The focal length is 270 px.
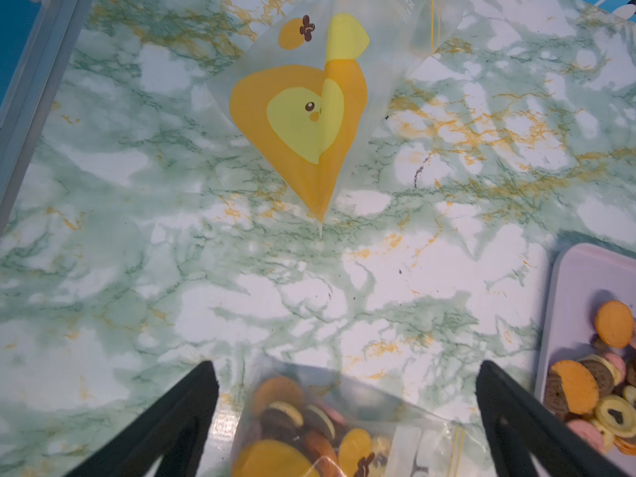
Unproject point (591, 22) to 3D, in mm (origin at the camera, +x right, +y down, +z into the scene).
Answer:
(338, -250, 287)

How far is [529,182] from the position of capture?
0.878 feet

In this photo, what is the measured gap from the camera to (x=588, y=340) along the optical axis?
262mm

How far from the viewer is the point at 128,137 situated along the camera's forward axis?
0.247 meters

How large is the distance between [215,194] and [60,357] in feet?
0.551

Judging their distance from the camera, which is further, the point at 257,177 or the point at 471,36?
the point at 471,36

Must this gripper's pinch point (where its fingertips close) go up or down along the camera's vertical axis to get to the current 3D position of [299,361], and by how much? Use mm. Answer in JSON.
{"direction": "down", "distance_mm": 55}

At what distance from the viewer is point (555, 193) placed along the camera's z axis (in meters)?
0.269

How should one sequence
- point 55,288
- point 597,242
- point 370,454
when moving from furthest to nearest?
point 597,242
point 55,288
point 370,454

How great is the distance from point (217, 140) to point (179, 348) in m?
0.173

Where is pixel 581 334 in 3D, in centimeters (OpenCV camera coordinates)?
(27.7, 9.5, 26.2)

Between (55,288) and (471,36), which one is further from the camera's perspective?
(471,36)

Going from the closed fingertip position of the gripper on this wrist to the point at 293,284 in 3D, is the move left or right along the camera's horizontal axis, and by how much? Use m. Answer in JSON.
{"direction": "left", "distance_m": 0.029}

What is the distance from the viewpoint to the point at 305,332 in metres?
0.244

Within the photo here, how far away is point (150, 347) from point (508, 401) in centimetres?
25.6

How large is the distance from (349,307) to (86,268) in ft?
0.733

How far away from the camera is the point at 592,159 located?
275 millimetres

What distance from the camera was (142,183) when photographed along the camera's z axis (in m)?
0.246

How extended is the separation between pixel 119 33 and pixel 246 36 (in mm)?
111

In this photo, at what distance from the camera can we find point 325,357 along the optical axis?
24.4 cm

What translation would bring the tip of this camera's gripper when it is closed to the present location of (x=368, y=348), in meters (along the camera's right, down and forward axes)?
(0.039, 0.048, 0.149)

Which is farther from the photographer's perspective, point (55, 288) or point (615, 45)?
point (615, 45)

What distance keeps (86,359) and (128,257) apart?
0.264ft

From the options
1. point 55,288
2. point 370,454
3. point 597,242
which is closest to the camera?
point 370,454

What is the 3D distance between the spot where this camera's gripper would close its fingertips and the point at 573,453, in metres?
0.063

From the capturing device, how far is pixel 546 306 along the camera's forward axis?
0.262 metres

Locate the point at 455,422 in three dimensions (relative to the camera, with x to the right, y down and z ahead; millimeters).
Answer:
(130, 161, 248)
